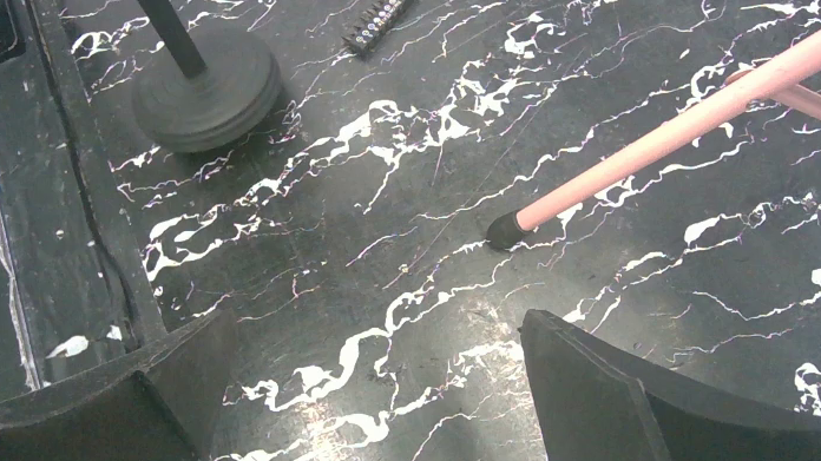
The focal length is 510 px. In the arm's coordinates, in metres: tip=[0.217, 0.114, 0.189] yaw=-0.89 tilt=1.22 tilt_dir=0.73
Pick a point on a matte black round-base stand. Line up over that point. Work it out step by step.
Matte black round-base stand: at (208, 87)
Where the gripper would land: (411, 382)
Gap right in the image ≈ -0.134 m
Gap up in the image ≈ 0.196 m
Image right, in the arm's axes = (cos(yaw), sin(yaw)) = (cos(-0.89), sin(-0.89)) = (0.629, -0.777)
Image up, in the arm's axes = (-sin(yaw), cos(yaw)) = (0.777, 0.629)
Move = gap right × image right + gap up × image up = -0.134 × (0.629, -0.777) + 0.196 × (0.777, 0.629) = (0.068, 0.227) m
Goal = tip + move = (0.217, 0.114) + (0.068, 0.227) = (0.285, 0.341) m
Length of the move = √(0.068² + 0.227²) = 0.237 m
Lined up before moving (within 0.02 m)? 0.237 ≥ 0.02, so no
